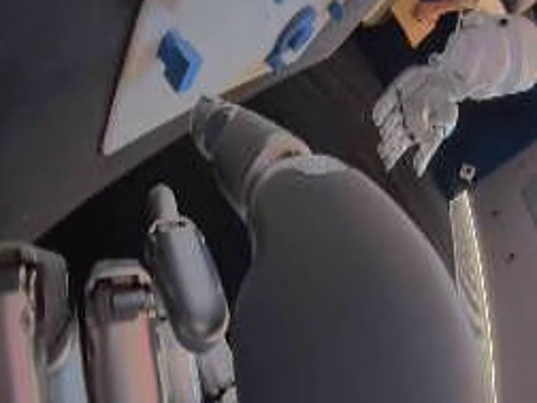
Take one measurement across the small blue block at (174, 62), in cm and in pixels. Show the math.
Physical span ≈ 2.1 cm
Opposite edges: (164, 73), (193, 45)
Apparent span = sqrt((193 - 164)^2 + (73 - 45)^2) = 40 px
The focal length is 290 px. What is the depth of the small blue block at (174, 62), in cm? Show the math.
Distance = focal length * physical span / apparent span = 290 * 2.1 / 40 = 15.2 cm
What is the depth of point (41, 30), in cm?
8.8
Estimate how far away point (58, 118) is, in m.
0.137
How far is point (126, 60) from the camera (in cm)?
14.3
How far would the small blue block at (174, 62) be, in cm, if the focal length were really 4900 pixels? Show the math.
Distance = focal length * physical span / apparent span = 4900 * 2.1 / 40 = 257.2 cm
